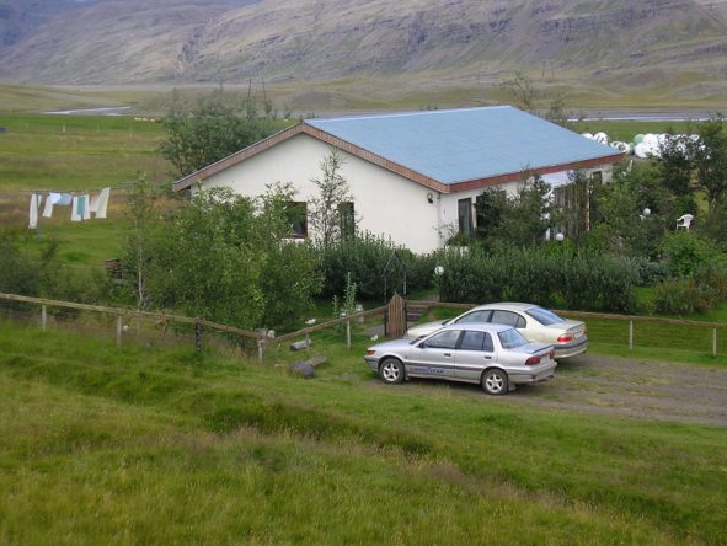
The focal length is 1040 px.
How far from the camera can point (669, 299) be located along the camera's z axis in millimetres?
25476

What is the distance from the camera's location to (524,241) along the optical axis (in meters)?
30.2

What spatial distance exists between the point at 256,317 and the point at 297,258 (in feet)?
7.98

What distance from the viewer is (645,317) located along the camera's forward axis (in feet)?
75.9

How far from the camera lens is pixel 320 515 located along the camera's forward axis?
33.4 ft

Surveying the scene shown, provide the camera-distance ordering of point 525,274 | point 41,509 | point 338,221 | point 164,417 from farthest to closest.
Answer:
1. point 338,221
2. point 525,274
3. point 164,417
4. point 41,509

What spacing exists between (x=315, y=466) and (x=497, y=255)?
53.9 feet

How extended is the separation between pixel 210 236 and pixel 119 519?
13.1m

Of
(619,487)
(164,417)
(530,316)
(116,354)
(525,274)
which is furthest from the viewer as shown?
(525,274)

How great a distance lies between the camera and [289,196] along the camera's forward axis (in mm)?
29475

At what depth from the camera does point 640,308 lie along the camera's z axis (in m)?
25.9

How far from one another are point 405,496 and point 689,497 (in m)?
3.28

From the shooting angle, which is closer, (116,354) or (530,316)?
(116,354)

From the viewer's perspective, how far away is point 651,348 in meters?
23.3

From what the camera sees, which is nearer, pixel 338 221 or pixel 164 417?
pixel 164 417

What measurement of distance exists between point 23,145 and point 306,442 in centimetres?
6368

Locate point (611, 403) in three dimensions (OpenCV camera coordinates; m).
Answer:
(4.37, 2.31, 18.17)

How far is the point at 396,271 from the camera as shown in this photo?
1097 inches

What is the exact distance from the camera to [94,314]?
20.2m

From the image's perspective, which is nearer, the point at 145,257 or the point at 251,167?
the point at 145,257

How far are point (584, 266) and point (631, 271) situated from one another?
3.91ft

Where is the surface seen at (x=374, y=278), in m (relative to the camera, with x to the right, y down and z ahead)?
(0.30, 0.15, 27.70)

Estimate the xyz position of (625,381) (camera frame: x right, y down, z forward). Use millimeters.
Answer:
(5079, 2110, 20009)
